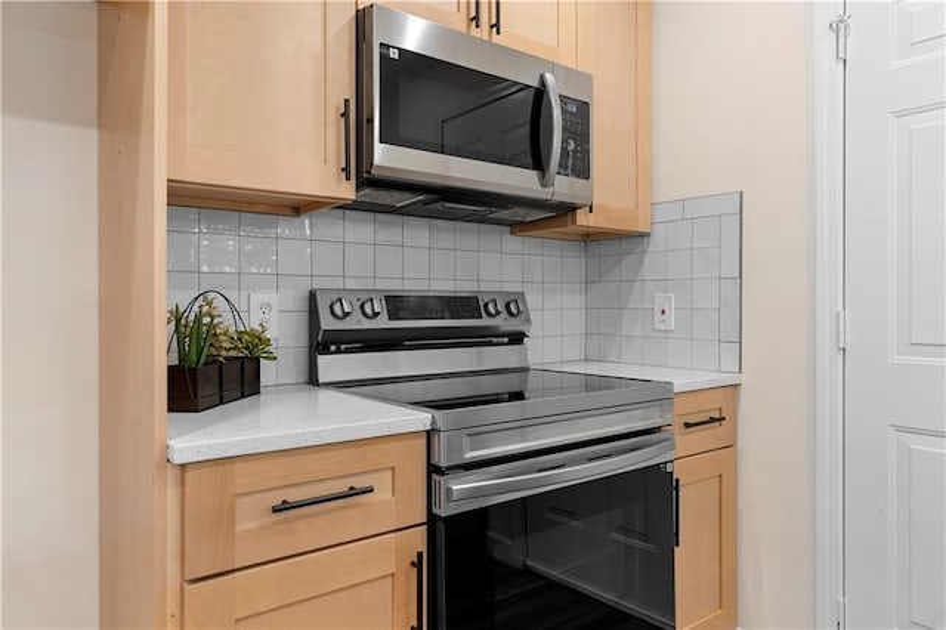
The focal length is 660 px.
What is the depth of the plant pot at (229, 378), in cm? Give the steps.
Edge pixels: (230, 357), (230, 402)
Actual span ≈ 10.0 cm
Span in pixels = 402 - 357 = 45 px
Distance = focal length × actual span / span in pixels = 660 × 10.0 / 45 = 146.7 cm
